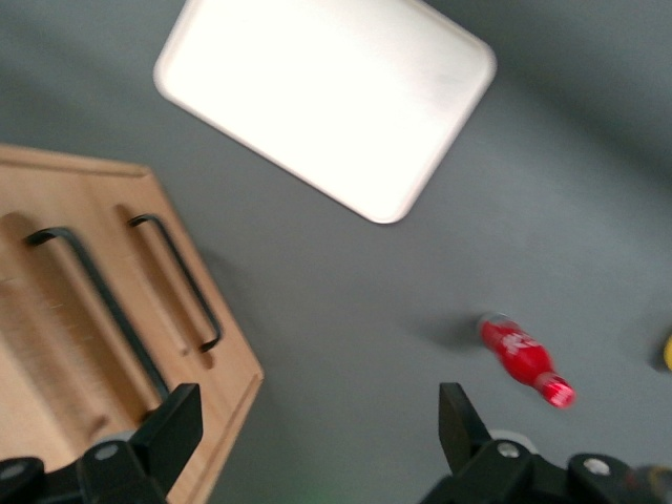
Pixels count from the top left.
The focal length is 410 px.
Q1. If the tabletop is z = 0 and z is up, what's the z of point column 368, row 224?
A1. It's 0.0 inches up.

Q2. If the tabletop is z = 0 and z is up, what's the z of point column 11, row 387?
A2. It's 13.5 inches up.

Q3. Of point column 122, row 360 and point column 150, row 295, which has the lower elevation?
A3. Point column 150, row 295 is lower.

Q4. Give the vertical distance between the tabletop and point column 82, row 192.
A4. It's 6.8 inches up.

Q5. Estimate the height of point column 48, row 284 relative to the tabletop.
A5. It's 11.0 inches up.

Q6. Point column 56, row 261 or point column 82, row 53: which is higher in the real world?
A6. It's point column 56, row 261.

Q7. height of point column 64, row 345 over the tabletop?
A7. Its height is 11.7 inches.

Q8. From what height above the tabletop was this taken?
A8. It's 22.4 inches up.

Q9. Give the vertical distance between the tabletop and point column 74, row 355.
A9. Its height is 11.6 inches.

